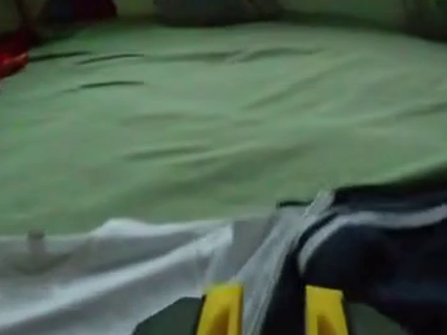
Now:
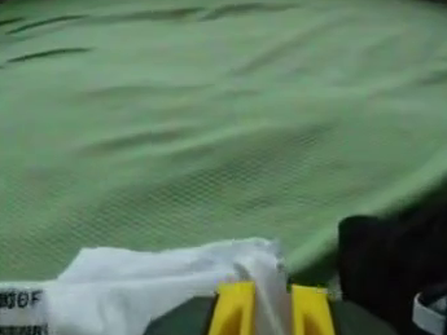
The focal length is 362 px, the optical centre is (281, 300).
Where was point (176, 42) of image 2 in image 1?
[212, 80]
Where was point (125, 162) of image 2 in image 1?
[153, 167]
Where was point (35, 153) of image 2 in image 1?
[92, 157]
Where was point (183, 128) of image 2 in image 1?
[199, 146]
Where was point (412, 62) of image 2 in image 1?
[409, 97]
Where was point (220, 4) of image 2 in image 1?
[256, 48]
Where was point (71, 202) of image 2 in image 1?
[112, 191]
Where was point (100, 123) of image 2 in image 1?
[141, 139]
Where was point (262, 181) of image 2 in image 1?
[248, 185]
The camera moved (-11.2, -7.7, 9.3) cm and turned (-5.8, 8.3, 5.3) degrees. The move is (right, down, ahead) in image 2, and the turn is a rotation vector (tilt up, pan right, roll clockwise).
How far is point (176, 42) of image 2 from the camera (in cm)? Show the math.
In image 1: (212, 80)
Lens distortion: too large to triangulate
Estimated depth ~ 52.7 cm
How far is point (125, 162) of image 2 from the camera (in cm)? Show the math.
In image 1: (153, 167)
Lens distortion: too large to triangulate
Estimated depth ~ 35.4 cm
